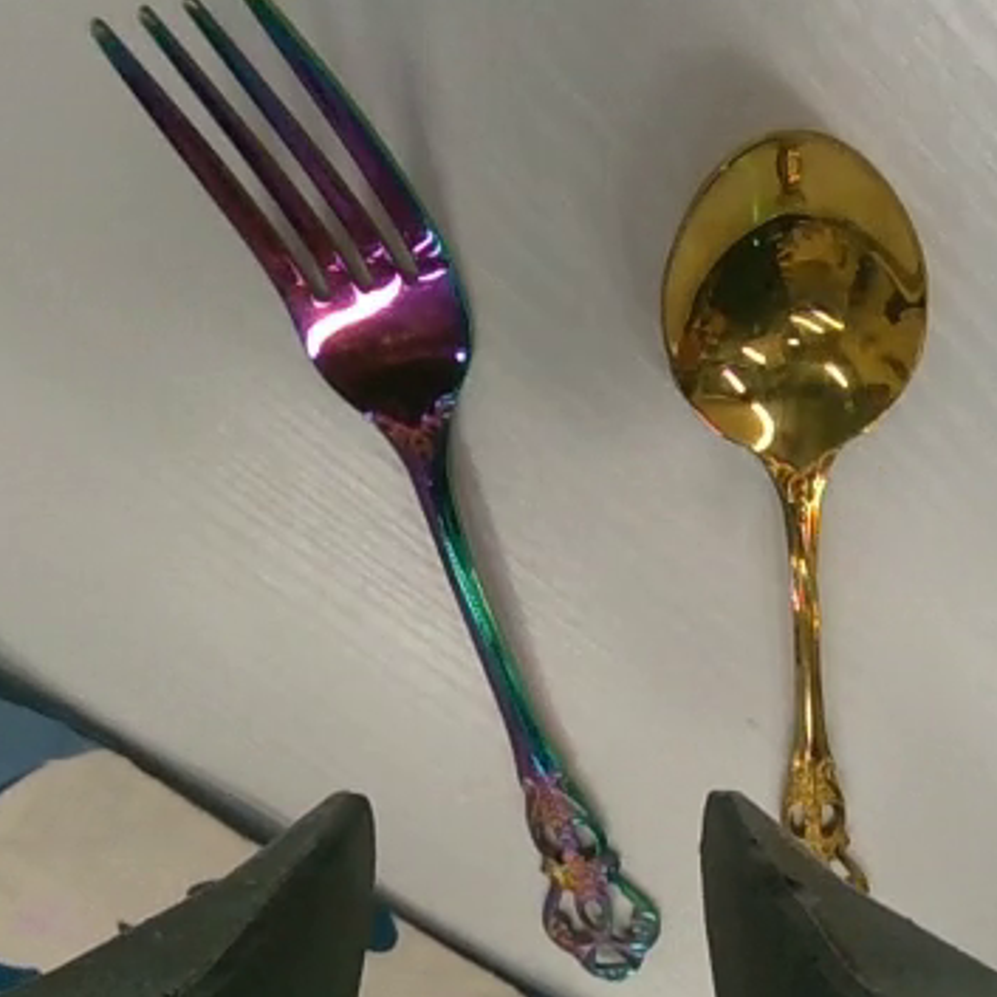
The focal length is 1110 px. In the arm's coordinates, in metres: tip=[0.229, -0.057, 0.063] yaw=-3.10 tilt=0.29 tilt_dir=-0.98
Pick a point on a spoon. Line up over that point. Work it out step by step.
Spoon: at (797, 309)
Spot straight below the gripper: (584, 601)
Gap right in the picture ≈ 0.028 m
Gap up in the picture ≈ 0.060 m
Picture right, in the arm's axes = (cos(yaw), sin(yaw)) = (cos(-3.10), sin(-3.10)) = (-0.999, -0.042)
Picture up, in the arm's axes = (-sin(yaw), cos(yaw)) = (0.042, -0.999)
Move = gap right × picture right + gap up × picture up = 0.028 × (-0.999, -0.042) + 0.060 × (0.042, -0.999) = (-0.025, -0.061) m
Goal = tip + move = (0.229, -0.057) + (-0.025, -0.061) = (0.204, -0.118) m
Length of the move = √((-0.025)² + (-0.061)²) = 0.066 m
Lined up already (within 0.02 m)? 0.066 ≥ 0.02, so no
